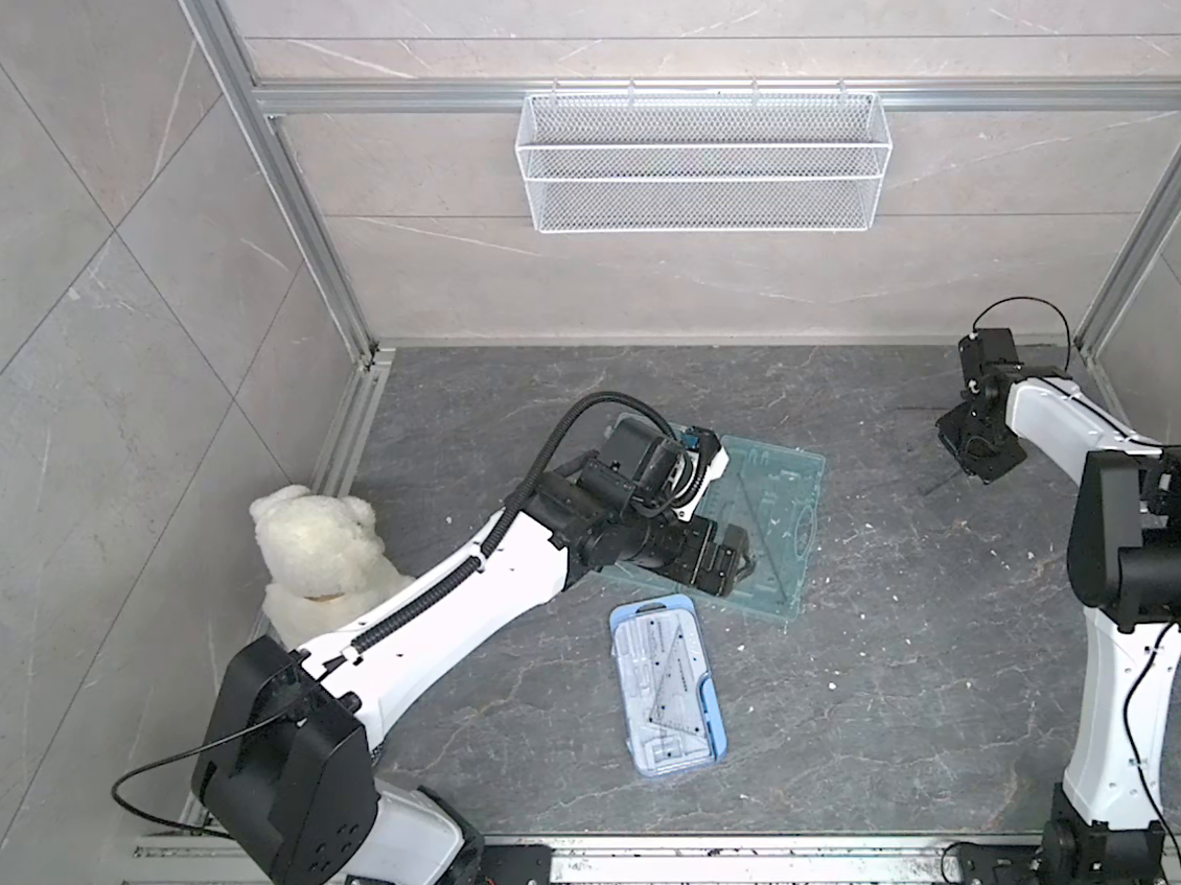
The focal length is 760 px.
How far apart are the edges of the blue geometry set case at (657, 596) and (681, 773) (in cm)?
20.1
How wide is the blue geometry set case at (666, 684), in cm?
11.4
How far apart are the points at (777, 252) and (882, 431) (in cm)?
30.7
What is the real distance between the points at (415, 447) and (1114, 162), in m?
1.052
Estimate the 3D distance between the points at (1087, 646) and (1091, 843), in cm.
16.7
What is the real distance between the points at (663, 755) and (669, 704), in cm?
5.6
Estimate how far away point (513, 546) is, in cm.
54.7
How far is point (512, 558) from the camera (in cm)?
55.7
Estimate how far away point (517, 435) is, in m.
1.116
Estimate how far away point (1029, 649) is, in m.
0.912
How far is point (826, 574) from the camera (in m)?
0.973
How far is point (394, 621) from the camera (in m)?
0.466
